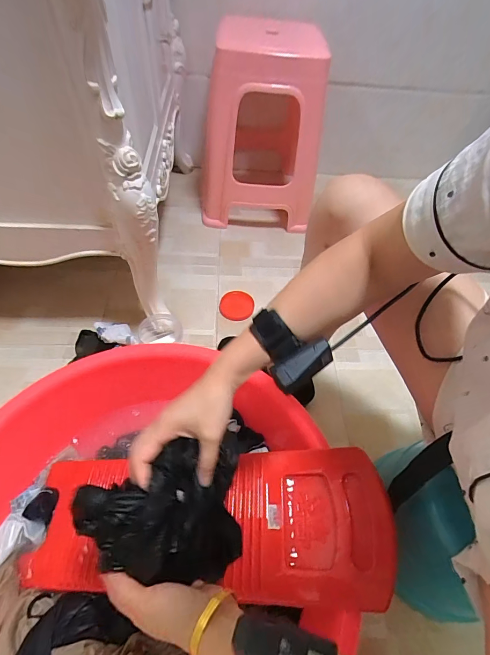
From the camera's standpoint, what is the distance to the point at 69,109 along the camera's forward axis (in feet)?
1.59

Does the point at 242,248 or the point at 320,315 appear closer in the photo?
the point at 320,315

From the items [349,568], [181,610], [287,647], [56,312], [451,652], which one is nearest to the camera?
[287,647]

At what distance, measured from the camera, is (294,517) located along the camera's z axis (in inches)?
18.86

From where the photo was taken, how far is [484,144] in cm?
24.7

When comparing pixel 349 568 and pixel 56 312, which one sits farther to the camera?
pixel 56 312

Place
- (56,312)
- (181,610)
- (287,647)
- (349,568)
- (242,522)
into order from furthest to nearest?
(56,312)
(242,522)
(349,568)
(181,610)
(287,647)

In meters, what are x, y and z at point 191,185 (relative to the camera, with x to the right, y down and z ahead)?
(-0.199, -0.529, 1.275)

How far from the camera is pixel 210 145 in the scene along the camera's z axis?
0.99 meters

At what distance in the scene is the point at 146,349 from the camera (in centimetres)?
63.1

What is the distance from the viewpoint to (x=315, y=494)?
0.49 m

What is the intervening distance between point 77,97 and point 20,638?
73.4 centimetres

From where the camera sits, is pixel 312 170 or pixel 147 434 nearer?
pixel 147 434

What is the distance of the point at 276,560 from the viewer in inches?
17.81

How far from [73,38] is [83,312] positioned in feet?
2.51

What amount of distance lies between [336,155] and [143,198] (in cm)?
104.8

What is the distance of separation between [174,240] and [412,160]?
1.02 meters

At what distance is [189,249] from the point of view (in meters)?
1.10

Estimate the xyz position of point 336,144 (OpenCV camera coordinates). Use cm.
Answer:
(35.5, -71.0, 132.1)

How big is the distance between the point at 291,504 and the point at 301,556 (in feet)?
0.20

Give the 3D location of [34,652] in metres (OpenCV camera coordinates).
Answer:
(-0.272, 0.419, 0.444)

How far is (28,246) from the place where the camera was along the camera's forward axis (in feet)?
2.25

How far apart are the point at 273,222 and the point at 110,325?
0.68m
